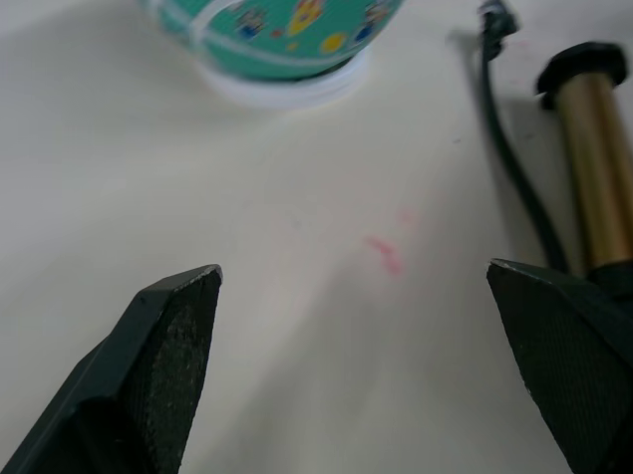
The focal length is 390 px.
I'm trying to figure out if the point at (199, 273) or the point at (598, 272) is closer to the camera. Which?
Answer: point at (199, 273)
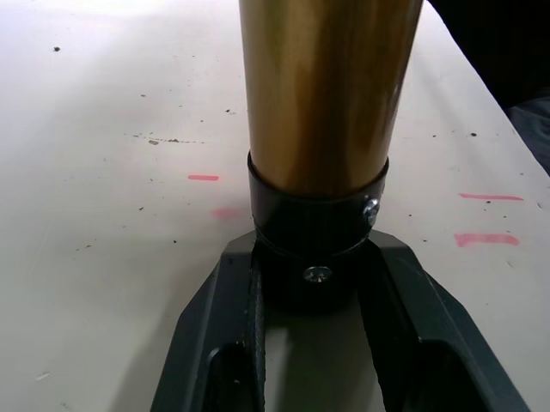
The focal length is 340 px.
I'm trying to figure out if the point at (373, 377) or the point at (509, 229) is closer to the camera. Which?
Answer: point at (373, 377)
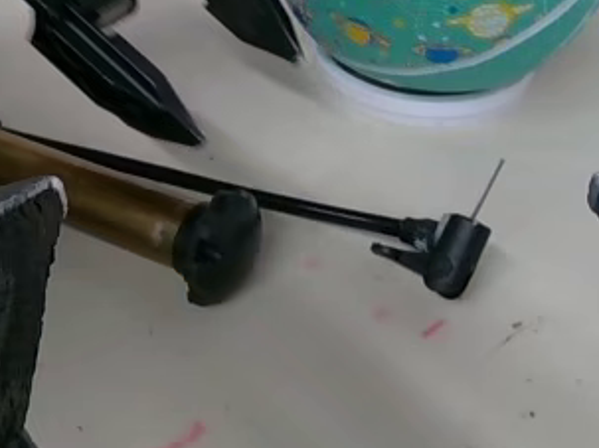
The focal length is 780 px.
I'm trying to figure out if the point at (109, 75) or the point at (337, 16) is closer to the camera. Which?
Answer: point at (109, 75)
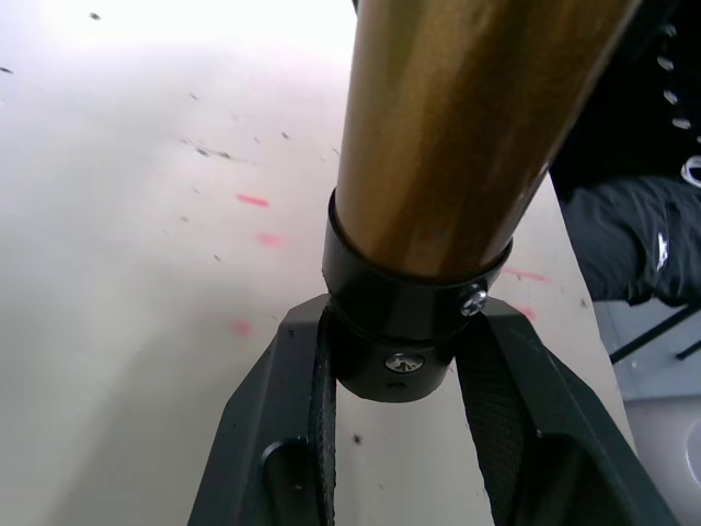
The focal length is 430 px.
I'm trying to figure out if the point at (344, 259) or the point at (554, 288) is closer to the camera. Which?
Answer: point at (344, 259)
